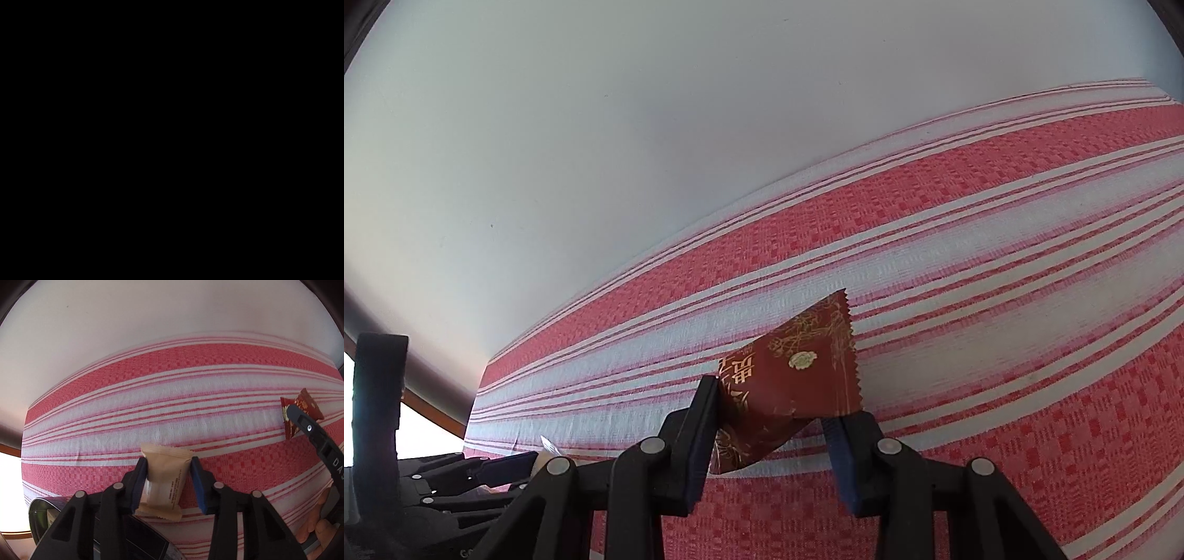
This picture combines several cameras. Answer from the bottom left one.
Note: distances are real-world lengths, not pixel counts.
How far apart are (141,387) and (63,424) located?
0.17m

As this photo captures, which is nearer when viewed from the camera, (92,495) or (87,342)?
(92,495)

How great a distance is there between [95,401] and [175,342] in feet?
0.53

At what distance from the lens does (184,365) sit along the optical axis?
0.563 feet

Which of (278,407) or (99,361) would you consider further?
(99,361)

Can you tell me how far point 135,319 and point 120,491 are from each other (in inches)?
10.49

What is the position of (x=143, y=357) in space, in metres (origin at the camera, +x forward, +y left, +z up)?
(0.192, 0.039, 0.113)

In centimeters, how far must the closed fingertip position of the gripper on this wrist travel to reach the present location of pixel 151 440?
3.2

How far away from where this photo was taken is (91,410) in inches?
7.04

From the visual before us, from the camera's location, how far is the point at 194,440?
0.14 meters

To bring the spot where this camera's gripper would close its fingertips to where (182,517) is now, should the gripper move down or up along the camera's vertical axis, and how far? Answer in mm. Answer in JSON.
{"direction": "down", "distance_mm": 61}

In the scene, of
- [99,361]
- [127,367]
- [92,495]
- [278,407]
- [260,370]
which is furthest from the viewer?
[99,361]

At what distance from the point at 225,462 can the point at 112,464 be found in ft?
0.43

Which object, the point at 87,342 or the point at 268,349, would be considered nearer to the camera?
the point at 268,349

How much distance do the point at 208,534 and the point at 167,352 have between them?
0.25 meters

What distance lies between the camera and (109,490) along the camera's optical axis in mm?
69

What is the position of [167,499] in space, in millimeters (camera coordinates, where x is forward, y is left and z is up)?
(113, 1, -69)

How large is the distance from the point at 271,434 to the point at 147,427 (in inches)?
6.07

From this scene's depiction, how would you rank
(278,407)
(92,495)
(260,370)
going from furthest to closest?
(260,370) > (278,407) > (92,495)

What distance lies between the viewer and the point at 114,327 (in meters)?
0.18

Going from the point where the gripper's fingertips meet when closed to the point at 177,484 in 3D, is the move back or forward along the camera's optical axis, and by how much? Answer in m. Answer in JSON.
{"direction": "back", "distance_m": 0.020}

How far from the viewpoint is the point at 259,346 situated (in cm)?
16.4

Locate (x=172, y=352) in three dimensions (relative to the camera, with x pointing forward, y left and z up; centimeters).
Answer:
(18.4, -0.7, 11.7)

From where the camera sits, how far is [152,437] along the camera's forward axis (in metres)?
0.15

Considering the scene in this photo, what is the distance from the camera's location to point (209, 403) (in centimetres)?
14.8

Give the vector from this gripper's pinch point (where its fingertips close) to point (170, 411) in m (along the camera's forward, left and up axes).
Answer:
(0.023, -0.003, 0.053)

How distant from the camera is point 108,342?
21.5 cm
